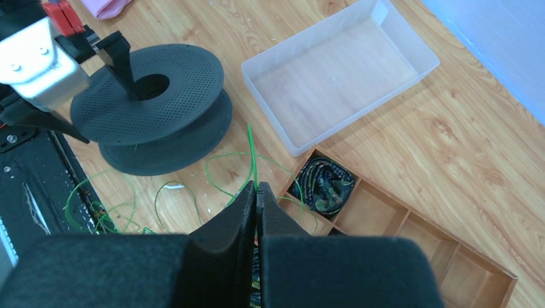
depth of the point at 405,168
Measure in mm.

~470 mm

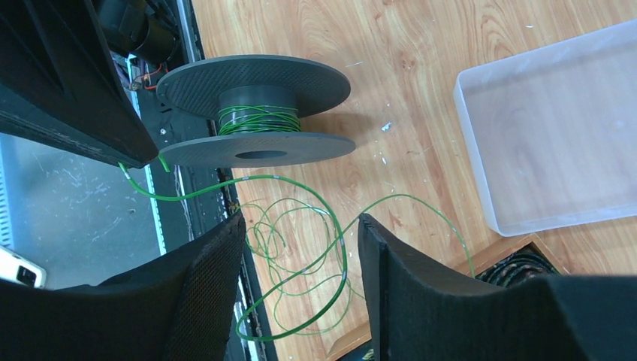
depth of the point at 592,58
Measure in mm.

~340 mm

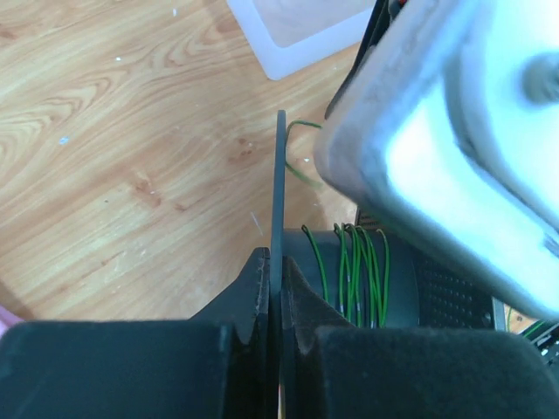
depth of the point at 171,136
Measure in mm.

~322 mm

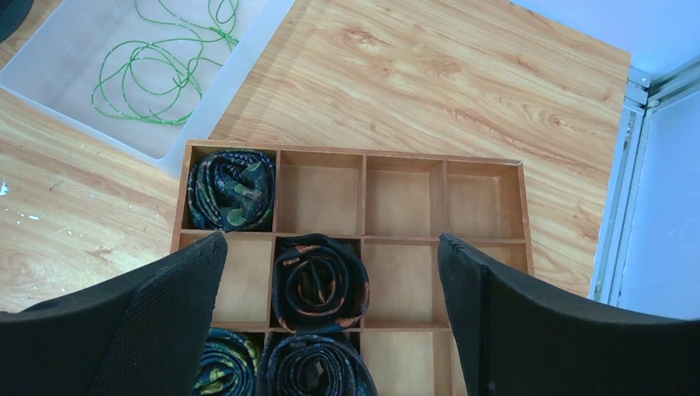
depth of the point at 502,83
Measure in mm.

~456 mm

